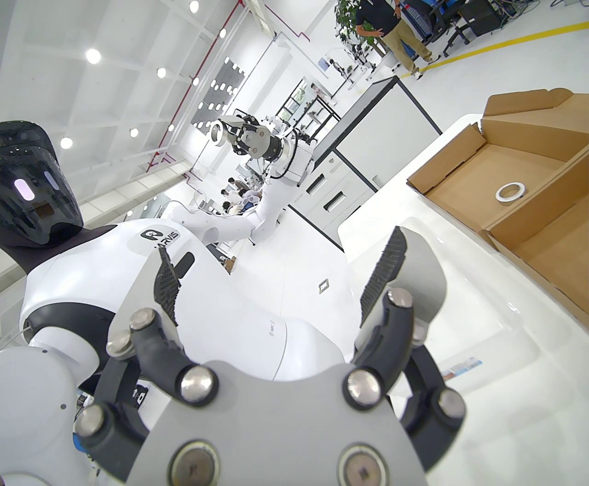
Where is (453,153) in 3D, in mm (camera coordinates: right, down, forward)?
(465, -228, 559)

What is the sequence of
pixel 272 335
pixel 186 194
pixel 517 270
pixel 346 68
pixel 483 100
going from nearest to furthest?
pixel 517 270, pixel 272 335, pixel 483 100, pixel 346 68, pixel 186 194

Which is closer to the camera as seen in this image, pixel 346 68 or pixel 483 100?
pixel 483 100

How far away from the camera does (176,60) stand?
4407 millimetres

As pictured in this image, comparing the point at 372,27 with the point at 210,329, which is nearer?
the point at 210,329

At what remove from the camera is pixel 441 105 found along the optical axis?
2.307m

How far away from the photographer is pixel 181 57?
4.432 m

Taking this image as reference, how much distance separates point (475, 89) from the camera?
1.913 meters

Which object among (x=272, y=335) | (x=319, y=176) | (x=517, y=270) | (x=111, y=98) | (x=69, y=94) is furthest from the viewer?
(x=111, y=98)

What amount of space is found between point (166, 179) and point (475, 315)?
632.2 centimetres

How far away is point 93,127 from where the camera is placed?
12.976ft

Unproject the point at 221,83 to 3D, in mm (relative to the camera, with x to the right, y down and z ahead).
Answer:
(-1458, -3844, 5372)

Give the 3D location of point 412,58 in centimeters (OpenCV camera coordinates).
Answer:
(235.6, -319.1, 363.5)

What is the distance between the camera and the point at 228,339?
408mm

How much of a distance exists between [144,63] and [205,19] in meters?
1.601

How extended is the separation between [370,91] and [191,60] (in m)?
5.509

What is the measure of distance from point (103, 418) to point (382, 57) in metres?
5.856

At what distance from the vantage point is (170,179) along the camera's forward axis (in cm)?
557.4

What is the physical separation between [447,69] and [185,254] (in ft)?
13.140

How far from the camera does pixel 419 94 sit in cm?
304.4

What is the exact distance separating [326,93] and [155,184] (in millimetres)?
4704

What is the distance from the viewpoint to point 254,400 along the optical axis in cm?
5.5

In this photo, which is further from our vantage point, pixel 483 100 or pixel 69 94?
pixel 69 94
